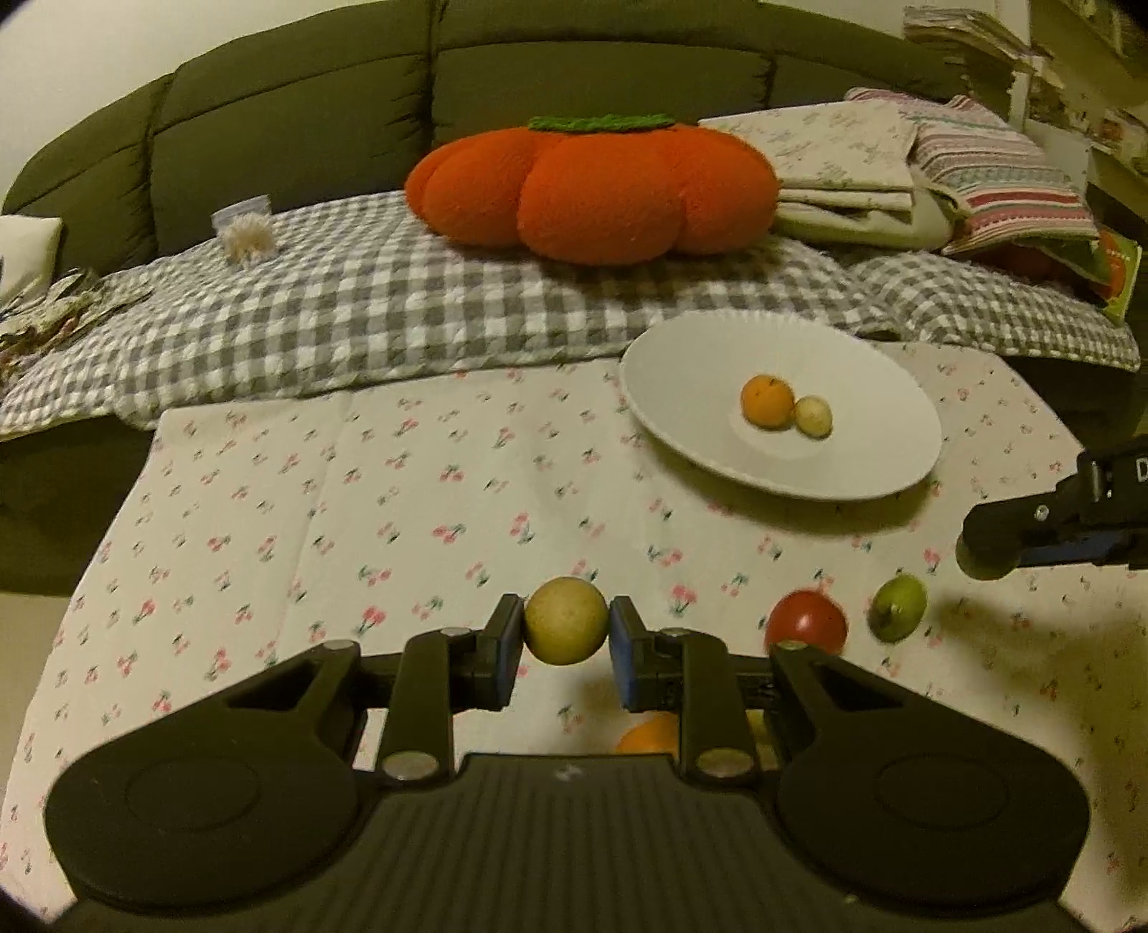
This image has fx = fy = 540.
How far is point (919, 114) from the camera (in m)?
0.500
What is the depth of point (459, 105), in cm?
72.2
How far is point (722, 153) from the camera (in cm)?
38.7
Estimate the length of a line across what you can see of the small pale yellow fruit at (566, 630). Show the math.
Actual span ≈ 2.5 cm
Edge pixels: (566, 577), (566, 664)
Apparent span = 664 − 577 = 87 px
